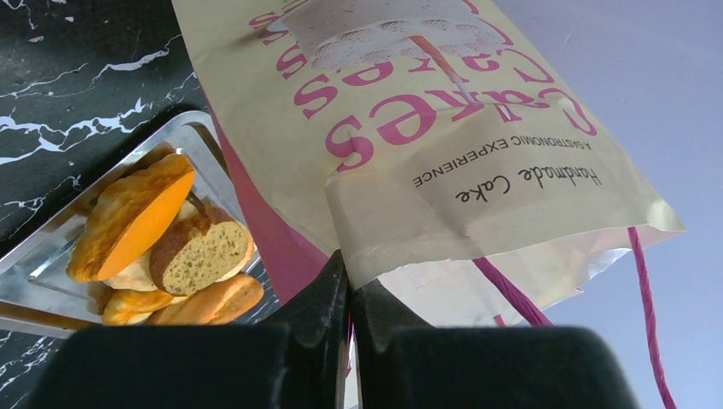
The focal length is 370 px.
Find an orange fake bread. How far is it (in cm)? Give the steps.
Location: (134, 212)
Edge pixels: (72, 278), (184, 157)
Apparent size = sqrt((184 - 72)^2 + (278 - 157)^2) = 165 px
True size: about 13.7 cm
Distance = focal length * true size / apparent size = 370 * 13.7 / 165 = 30.7 cm
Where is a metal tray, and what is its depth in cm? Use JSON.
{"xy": [38, 289], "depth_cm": 33.2}
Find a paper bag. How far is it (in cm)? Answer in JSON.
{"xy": [432, 161], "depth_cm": 14.3}
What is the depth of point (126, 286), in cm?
36.4
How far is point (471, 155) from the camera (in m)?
0.143
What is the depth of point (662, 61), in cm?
44.3
